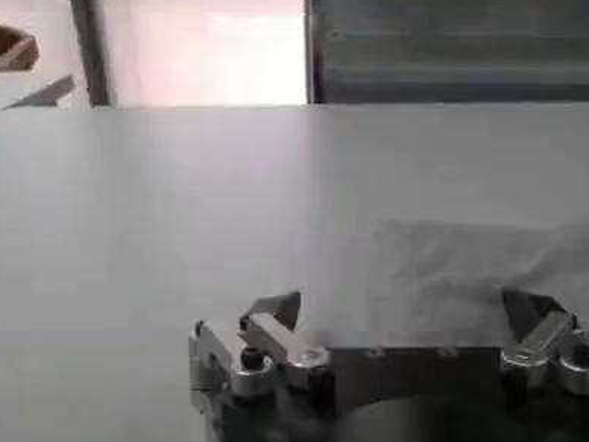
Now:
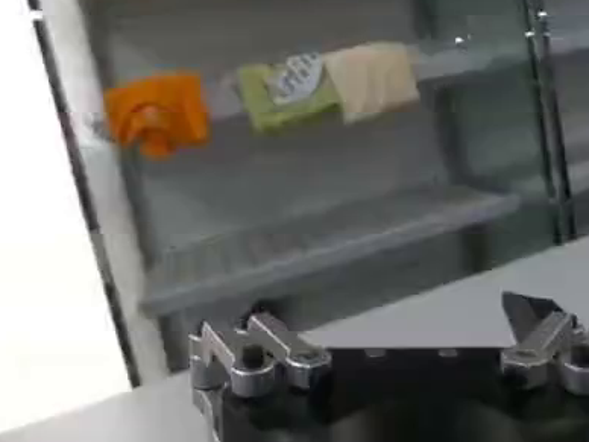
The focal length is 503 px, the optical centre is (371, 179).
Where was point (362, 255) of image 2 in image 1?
[522, 84]
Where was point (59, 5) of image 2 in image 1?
out of view
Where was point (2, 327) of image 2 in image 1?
[169, 69]
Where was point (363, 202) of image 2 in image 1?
[518, 42]
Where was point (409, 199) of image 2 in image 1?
[566, 49]
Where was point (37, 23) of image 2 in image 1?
out of view
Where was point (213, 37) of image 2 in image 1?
out of view
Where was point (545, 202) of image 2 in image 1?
out of view
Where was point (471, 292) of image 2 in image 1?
out of view
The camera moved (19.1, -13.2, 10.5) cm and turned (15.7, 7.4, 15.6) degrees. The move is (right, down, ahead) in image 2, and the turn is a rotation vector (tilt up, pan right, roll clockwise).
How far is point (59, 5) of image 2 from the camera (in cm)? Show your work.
Same point in image 1: out of view, so can't triangulate
Depth ≈ 96.1 cm
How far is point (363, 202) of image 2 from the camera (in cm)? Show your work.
Same point in image 1: (518, 42)
Lens distortion: small
Without the rotation = (518, 42) rotated by (-15.7, -7.4, -15.6) degrees = (424, 160)
Disparity in x = 424 - 363 = 61 px
Pixels from centre = 424 - 371 = 53 px
Depth = (focal length × move right - pixels from centre × move ahead) / disparity = (503 × 19.1 - 53 × 10.5) / 61 = (9607.3 - 556.5) / 61 = 9050.8 / 61 = 148.4 cm
